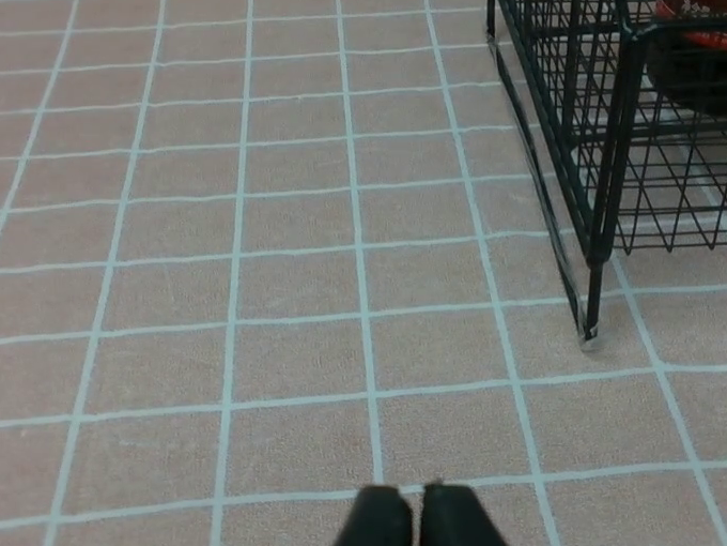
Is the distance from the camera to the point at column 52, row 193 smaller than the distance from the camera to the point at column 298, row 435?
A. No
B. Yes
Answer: A.
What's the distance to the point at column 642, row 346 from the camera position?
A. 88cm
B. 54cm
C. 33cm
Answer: C.
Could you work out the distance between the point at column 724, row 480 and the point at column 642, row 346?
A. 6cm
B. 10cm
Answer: A.
